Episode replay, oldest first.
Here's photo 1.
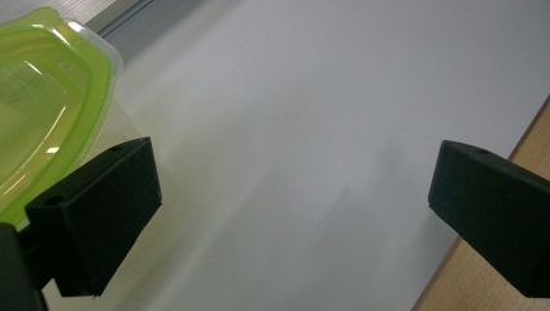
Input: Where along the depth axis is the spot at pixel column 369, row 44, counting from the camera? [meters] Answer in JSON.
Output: {"value_m": 0.164}
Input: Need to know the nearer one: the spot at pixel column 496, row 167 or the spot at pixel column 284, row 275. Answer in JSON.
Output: {"value": "spot at pixel column 496, row 167"}
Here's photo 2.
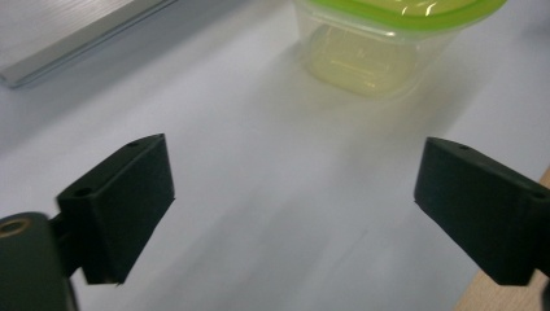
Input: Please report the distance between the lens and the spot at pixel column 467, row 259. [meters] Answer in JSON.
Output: {"value_m": 0.125}
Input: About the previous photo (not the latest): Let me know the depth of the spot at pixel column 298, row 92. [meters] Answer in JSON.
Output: {"value_m": 0.156}
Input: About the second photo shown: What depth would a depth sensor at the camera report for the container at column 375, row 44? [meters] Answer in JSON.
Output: {"value_m": 0.186}
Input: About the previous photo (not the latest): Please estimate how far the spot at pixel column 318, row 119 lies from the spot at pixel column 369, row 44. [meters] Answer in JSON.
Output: {"value_m": 0.060}
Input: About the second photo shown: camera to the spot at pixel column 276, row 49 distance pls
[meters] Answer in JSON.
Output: {"value_m": 0.186}
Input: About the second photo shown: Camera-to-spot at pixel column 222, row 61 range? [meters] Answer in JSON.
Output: {"value_m": 0.183}
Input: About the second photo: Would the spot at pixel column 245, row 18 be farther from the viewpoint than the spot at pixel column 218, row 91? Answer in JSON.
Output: {"value": true}
